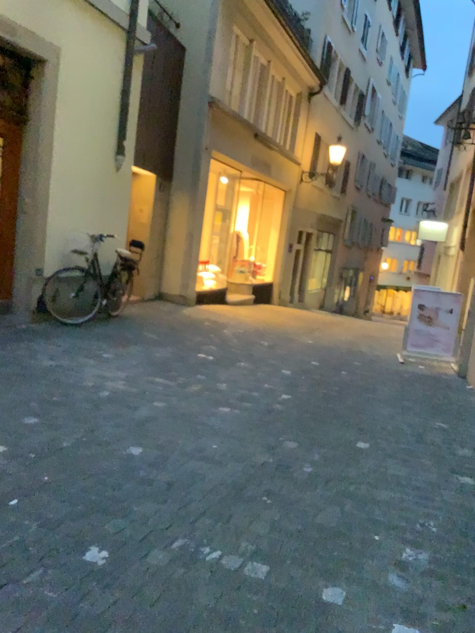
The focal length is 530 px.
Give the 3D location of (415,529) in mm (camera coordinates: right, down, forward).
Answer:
(862, 1058, 2559)

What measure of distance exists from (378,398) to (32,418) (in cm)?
300

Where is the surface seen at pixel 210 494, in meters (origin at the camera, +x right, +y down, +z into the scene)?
(-0.13, 0.94, 2.69)

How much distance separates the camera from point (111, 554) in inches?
83.9

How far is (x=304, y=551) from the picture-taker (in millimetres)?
2275

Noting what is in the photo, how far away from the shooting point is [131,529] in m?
2.31

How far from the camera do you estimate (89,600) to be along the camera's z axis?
1854 millimetres

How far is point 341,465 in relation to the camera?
10.6ft

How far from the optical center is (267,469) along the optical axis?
306cm

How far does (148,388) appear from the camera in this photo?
436 centimetres

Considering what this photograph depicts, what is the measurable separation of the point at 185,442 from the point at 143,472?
506mm

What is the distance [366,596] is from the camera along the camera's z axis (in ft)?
6.66

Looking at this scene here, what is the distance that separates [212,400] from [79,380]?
109cm

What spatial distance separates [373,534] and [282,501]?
1.53 ft

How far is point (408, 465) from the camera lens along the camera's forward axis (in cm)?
336

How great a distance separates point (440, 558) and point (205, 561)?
1.04 meters

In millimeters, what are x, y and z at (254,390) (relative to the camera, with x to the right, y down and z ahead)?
(160, 710, 4652)
